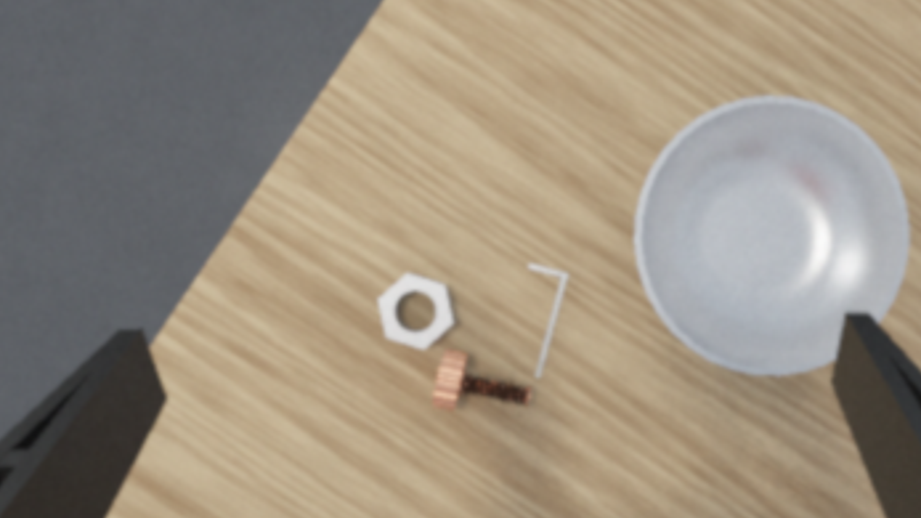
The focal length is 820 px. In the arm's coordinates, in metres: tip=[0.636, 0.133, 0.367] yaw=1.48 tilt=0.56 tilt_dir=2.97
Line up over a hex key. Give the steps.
Hex key: at (556, 309)
Where the gripper would land: (512, 292)
Error right in the picture ≈ 0.021 m
Error up in the picture ≈ -0.009 m
Picture right, in the arm's axes = (cos(yaw), sin(yaw)) = (cos(1.48), sin(1.48)) = (0.091, 0.996)
Picture up, in the arm's axes = (-sin(yaw), cos(yaw)) = (-0.996, 0.091)
Move = error right × picture right + error up × picture up = 0.021 × (0.091, 0.996) + (-0.009) × (-0.996, 0.091) = (0.011, 0.020) m
Goal = tip + move = (0.636, 0.133) + (0.011, 0.020) = (0.647, 0.153) m
Distance to move = √(0.011² + 0.020²) = 0.023 m
Lined up before the move (within 0.02 m)? 0.023 ≥ 0.02, so no
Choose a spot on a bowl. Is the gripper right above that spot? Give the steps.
Bowl: at (771, 235)
Where the gripper would land: (512, 292)
Error right in the picture ≈ 0.131 m
Error up in the picture ≈ 0.025 m
Picture right, in the arm's axes = (cos(yaw), sin(yaw)) = (cos(1.48), sin(1.48)) = (0.091, 0.996)
Picture up, in the arm's axes = (-sin(yaw), cos(yaw)) = (-0.996, 0.091)
Move = error right × picture right + error up × picture up = 0.131 × (0.091, 0.996) + 0.025 × (-0.996, 0.091) = (-0.013, 0.133) m
Goal = tip + move = (0.636, 0.133) + (-0.013, 0.133) = (0.623, 0.266) m
Distance to move = √((-0.013)² + 0.133²) = 0.134 m
Lined up (within 0.02 m)? 0.134 ≥ 0.02, so no
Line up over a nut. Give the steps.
Nut: at (399, 325)
Where the gripper would land: (512, 292)
Error right in the picture ≈ -0.055 m
Error up in the picture ≈ -0.014 m
Picture right, in the arm's axes = (cos(yaw), sin(yaw)) = (cos(1.48), sin(1.48)) = (0.091, 0.996)
Picture up, in the arm's axes = (-sin(yaw), cos(yaw)) = (-0.996, 0.091)
Move = error right × picture right + error up × picture up = -0.055 × (0.091, 0.996) + (-0.014) × (-0.996, 0.091) = (0.009, -0.056) m
Goal = tip + move = (0.636, 0.133) + (0.009, -0.056) = (0.645, 0.077) m
Distance to move = √(0.009² + (-0.056)²) = 0.057 m
Lined up before the move (within 0.02 m)? 0.057 ≥ 0.02, so no
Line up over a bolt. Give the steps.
Bolt: at (471, 383)
Where the gripper would land: (512, 292)
Error right in the picture ≈ -0.021 m
Error up in the picture ≈ -0.043 m
Picture right, in the arm's axes = (cos(yaw), sin(yaw)) = (cos(1.48), sin(1.48)) = (0.091, 0.996)
Picture up, in the arm's axes = (-sin(yaw), cos(yaw)) = (-0.996, 0.091)
Move = error right × picture right + error up × picture up = -0.021 × (0.091, 0.996) + (-0.043) × (-0.996, 0.091) = (0.041, -0.025) m
Goal = tip + move = (0.636, 0.133) + (0.041, -0.025) = (0.677, 0.108) m
Distance to move = √(0.041² + (-0.025)²) = 0.048 m
Lined up before the move (within 0.02 m)? 0.048 ≥ 0.02, so no
